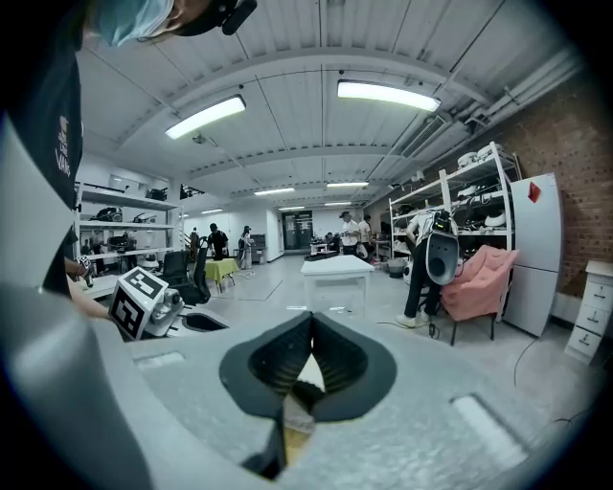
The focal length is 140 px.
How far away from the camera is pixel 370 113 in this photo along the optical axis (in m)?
1.796

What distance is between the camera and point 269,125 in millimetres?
2082

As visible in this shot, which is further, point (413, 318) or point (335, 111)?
point (335, 111)

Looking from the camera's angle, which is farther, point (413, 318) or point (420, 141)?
point (420, 141)

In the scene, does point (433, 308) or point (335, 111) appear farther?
point (335, 111)

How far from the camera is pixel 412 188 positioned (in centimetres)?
289.9

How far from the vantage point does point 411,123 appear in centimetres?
184.1

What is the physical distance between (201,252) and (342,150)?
124.15 inches

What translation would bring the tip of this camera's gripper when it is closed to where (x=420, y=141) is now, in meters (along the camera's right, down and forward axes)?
(2.056, -1.940, 1.882)

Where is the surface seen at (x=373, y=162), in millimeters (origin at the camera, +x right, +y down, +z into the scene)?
(1715, -2178, 3471)

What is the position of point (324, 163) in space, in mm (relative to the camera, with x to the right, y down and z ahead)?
(383, -2103, 3563)

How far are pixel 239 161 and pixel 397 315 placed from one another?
4.235 meters

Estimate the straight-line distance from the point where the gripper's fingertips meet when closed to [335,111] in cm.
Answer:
275.6

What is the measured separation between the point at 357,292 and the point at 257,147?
3243mm

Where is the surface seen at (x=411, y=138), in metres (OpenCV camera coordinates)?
(2.031, -2.087, 2.184)

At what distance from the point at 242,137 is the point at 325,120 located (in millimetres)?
1545

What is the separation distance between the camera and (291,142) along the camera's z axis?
102.52 inches

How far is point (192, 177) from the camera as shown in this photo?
9.989 ft

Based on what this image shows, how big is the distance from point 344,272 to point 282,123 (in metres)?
2.569

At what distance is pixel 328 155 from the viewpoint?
278.8cm

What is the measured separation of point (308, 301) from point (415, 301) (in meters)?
1.196

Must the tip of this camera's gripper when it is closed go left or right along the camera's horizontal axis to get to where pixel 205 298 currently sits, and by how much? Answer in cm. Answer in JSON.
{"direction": "left", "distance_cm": 137.9}

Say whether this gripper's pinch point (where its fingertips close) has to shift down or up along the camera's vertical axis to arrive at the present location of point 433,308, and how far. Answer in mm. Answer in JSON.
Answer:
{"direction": "down", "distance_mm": 749}

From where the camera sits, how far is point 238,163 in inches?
114.51

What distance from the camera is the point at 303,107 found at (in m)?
1.742
